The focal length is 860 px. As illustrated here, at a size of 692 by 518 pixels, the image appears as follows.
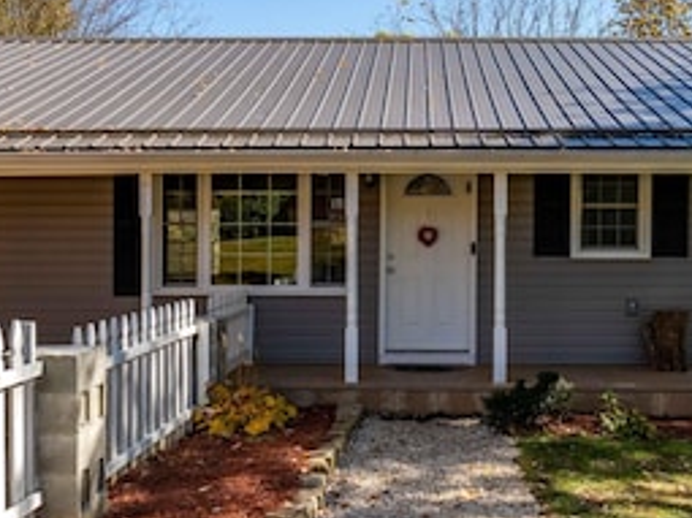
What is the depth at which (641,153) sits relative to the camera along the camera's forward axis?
7.43m

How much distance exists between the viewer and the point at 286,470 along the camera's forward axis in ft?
18.4

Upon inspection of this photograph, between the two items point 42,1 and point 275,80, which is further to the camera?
point 42,1

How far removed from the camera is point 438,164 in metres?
7.65

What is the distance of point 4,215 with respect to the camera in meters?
9.52

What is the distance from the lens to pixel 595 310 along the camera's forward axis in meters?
9.04

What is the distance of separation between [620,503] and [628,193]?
4.65 meters

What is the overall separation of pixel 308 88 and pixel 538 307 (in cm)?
366

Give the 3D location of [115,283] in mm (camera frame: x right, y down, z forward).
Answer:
(-2471, 259, 9410)

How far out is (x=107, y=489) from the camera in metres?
4.99

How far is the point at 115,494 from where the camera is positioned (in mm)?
5199

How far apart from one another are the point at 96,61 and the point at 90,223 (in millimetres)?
3306

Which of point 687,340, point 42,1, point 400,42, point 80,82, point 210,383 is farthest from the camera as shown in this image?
point 42,1

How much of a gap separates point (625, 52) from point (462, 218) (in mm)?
4239

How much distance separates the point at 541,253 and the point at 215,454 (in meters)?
4.43

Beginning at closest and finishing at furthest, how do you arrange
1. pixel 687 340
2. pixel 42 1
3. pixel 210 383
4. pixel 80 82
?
pixel 210 383
pixel 687 340
pixel 80 82
pixel 42 1

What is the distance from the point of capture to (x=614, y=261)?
8991 mm

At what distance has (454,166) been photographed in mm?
7650

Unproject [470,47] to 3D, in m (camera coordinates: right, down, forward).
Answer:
(1.80, -3.03, 12.12)

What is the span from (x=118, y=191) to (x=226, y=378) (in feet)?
9.04

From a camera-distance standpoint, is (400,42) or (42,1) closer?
(400,42)

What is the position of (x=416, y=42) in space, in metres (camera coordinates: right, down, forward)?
(1.04, -3.15, 12.32)
